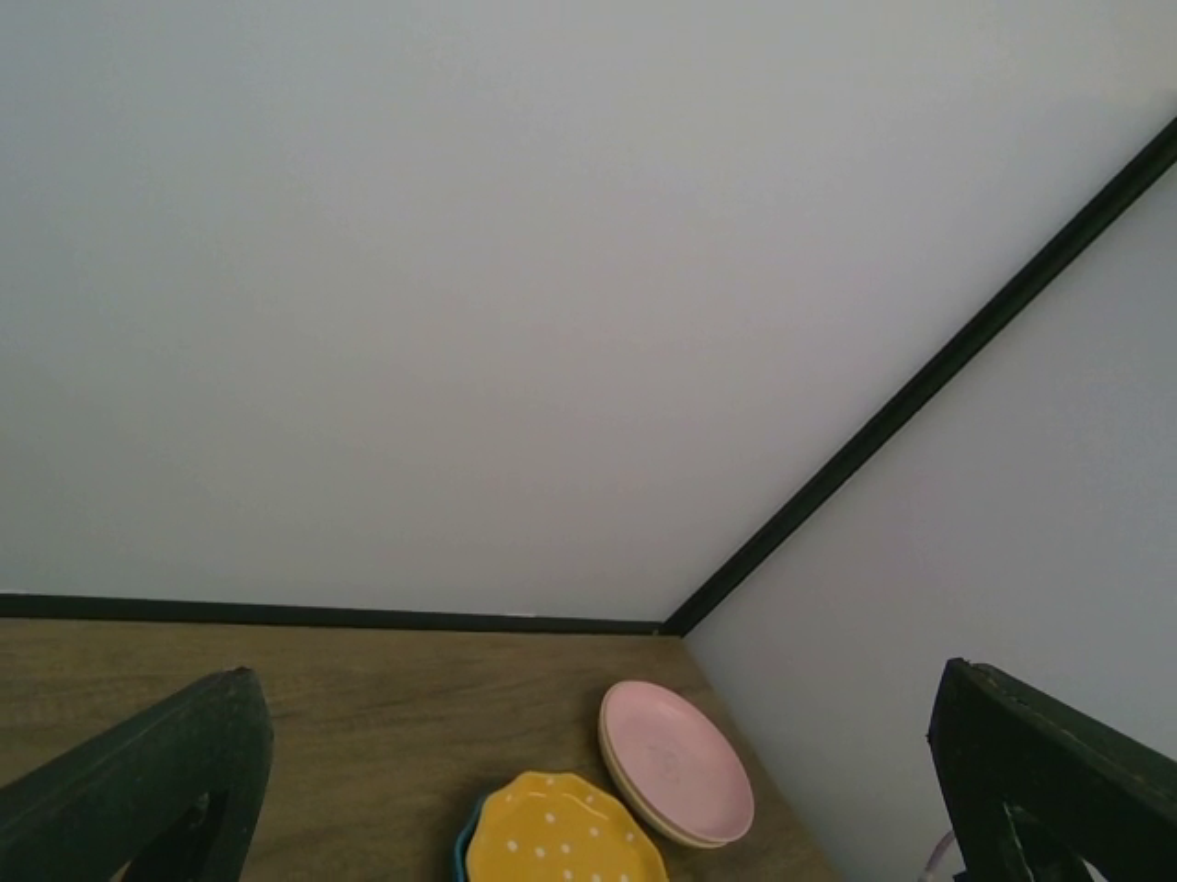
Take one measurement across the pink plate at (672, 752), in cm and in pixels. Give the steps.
Physical size ≈ 20.3 cm
Edge pixels: (609, 692), (747, 830)
Size in pixels = √((747 − 609)² + (830 − 692)²) = 195 px
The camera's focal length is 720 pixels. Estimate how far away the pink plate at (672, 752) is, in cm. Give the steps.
Depth = focal length × physical size / size in pixels = 720 × 20.3 / 195 = 75.0 cm
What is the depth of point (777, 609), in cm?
105.3
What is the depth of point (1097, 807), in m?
0.065
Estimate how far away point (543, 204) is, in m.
0.517
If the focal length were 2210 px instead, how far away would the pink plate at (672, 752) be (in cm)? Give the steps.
Depth = focal length × physical size / size in pixels = 2210 × 20.3 / 195 = 230.1 cm
